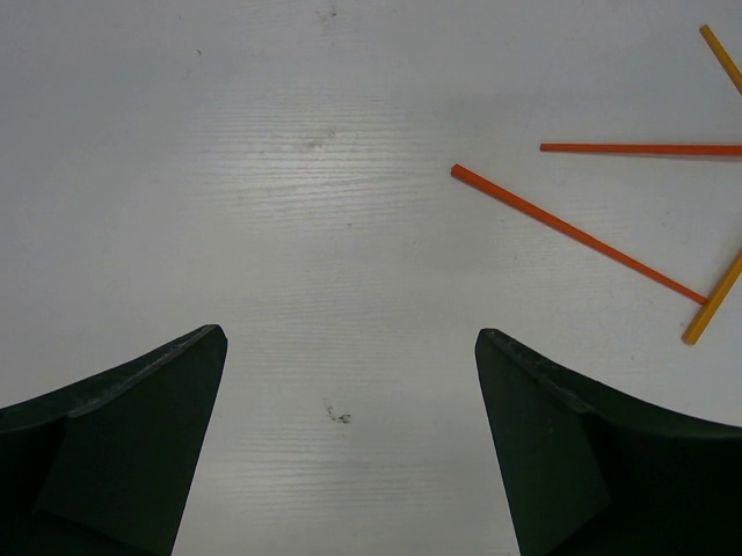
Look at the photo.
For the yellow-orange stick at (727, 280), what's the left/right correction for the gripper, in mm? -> 241 millimetres right, roughly.
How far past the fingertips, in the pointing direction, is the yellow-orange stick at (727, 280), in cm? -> Still 10.8 centimetres.
